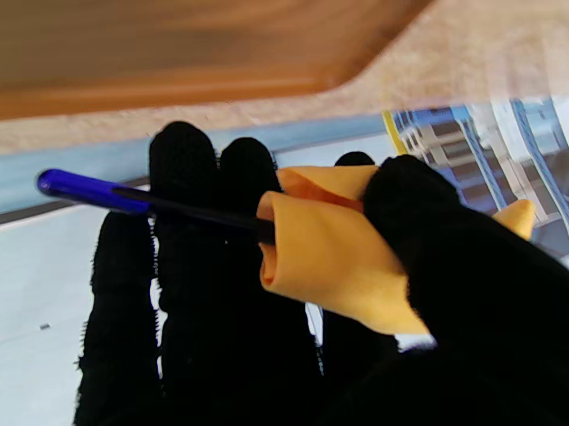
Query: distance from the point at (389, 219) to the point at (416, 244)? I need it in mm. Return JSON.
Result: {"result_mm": 12}
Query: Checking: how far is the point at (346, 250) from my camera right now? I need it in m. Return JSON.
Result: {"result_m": 0.077}
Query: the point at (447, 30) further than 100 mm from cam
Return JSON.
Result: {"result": true}
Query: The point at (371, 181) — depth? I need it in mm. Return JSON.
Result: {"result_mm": 91}
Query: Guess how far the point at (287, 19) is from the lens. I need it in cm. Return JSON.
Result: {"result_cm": 16.9}
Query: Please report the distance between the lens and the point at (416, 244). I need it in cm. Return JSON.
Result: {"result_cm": 7.1}
